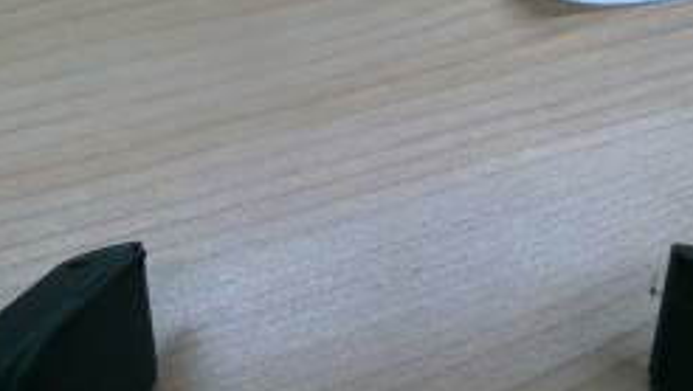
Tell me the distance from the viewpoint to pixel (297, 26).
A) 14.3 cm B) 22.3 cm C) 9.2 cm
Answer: A)
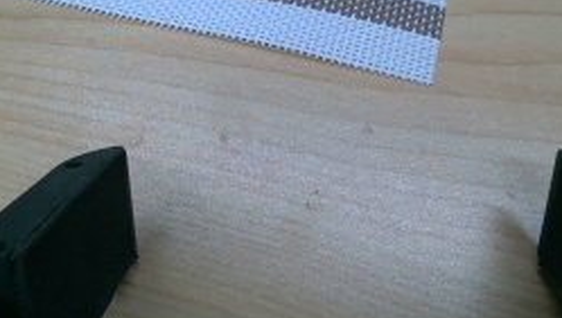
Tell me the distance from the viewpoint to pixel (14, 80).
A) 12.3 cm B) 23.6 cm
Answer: A)
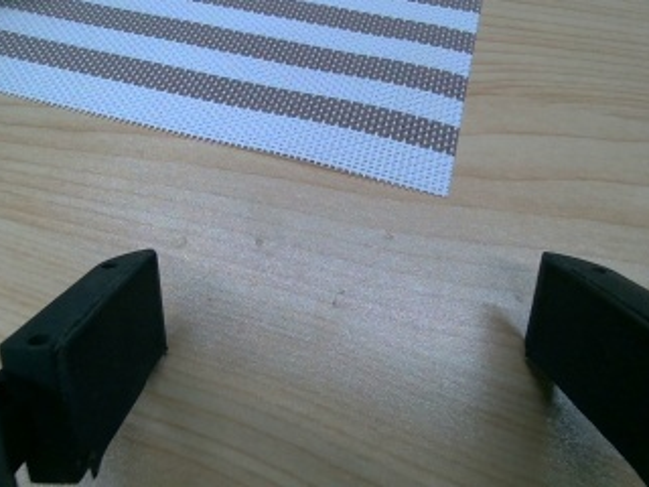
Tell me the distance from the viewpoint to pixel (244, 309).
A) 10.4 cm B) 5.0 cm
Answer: A)
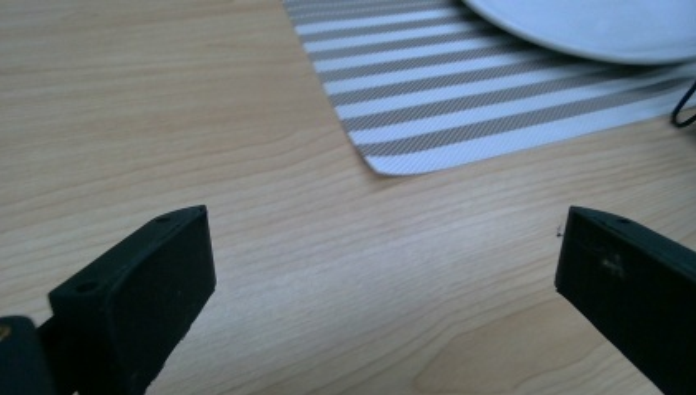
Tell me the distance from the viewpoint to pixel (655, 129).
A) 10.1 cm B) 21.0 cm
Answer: B)
